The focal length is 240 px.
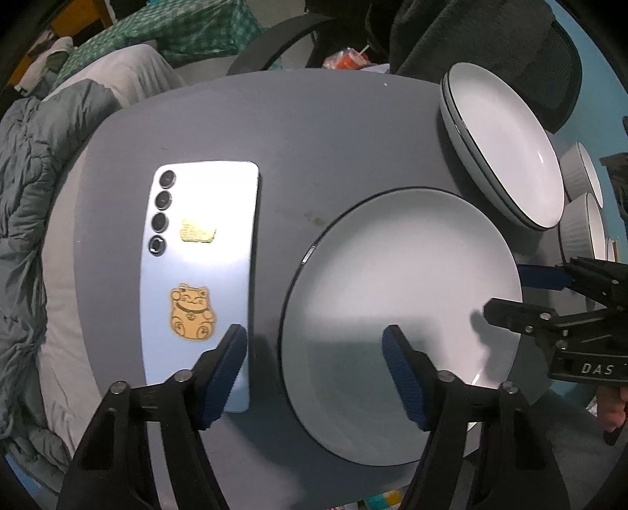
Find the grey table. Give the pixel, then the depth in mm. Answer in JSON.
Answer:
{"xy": [314, 137], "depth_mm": 142}

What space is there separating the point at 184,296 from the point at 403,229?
0.122 meters

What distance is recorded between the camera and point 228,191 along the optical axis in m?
0.125

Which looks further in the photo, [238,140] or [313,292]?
[238,140]

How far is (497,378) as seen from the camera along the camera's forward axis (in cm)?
11.9

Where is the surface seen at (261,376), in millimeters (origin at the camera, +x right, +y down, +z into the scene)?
(-30, 67, 121)

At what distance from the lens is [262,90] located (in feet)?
0.467

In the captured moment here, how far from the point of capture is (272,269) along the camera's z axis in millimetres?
130

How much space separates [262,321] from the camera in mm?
125

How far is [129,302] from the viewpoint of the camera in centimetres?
11.2

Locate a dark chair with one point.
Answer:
[490, 35]

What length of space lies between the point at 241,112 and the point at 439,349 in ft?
0.661

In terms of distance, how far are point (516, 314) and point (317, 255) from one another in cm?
11.5

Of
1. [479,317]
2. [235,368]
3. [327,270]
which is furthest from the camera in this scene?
[479,317]

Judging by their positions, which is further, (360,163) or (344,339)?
(360,163)

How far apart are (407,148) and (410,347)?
0.433 ft

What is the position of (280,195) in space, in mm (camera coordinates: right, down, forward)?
(-19, -34, 135)

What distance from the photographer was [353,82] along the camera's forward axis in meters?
0.153

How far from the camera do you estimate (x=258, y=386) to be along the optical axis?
0.120 metres
